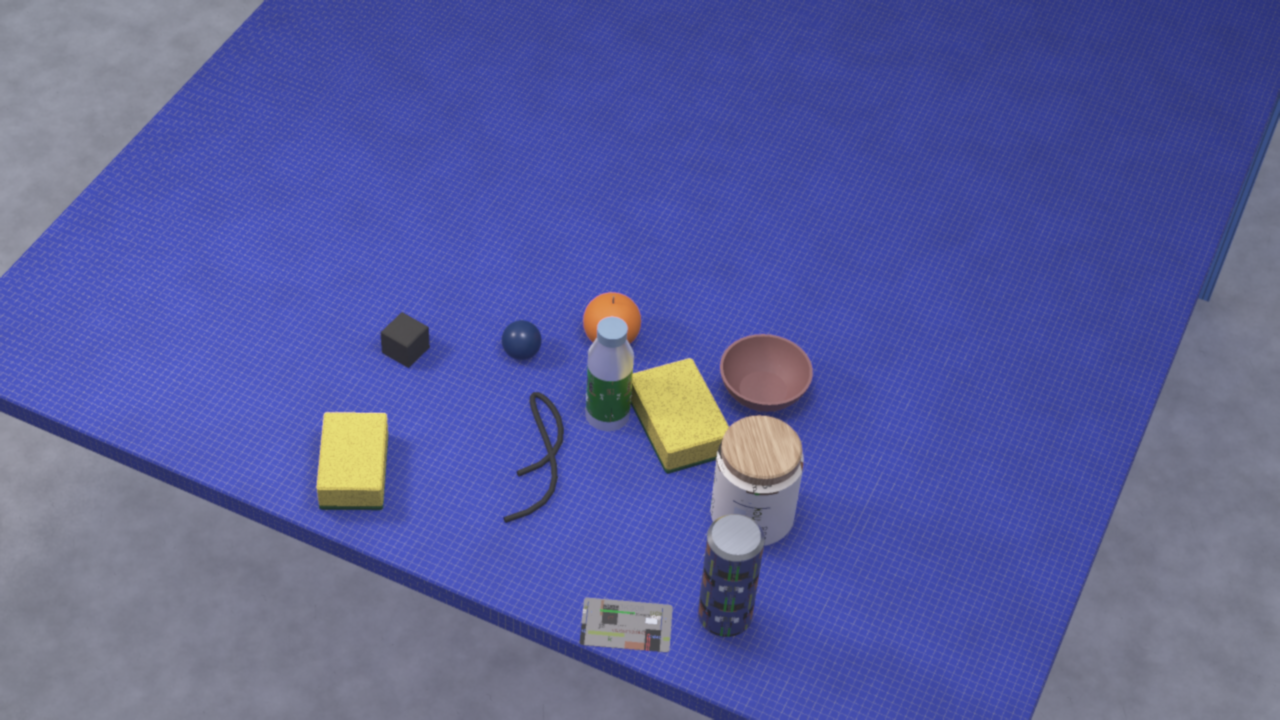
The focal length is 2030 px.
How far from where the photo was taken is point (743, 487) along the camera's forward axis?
6.382 feet

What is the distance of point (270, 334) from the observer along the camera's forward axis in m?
2.169

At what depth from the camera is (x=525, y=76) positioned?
245.7 centimetres

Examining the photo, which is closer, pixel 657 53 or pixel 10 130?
pixel 657 53

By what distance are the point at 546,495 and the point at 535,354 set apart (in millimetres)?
181

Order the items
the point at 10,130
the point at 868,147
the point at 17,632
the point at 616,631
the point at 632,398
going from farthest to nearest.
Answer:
1. the point at 10,130
2. the point at 17,632
3. the point at 868,147
4. the point at 632,398
5. the point at 616,631

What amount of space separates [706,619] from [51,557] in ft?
3.803

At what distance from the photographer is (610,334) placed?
2011mm

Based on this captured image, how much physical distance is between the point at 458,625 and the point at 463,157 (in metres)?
0.668

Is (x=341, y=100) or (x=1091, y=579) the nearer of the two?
(x=341, y=100)

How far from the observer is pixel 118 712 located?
101.21 inches

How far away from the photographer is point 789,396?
2137 millimetres

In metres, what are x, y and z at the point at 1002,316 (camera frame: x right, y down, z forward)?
(0.399, -0.048, 2.236)

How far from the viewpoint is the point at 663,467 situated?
2072 millimetres

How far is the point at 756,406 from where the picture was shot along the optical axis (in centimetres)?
209.6

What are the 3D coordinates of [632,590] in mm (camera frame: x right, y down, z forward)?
(-7, 224, 1976)

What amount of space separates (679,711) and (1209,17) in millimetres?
1117
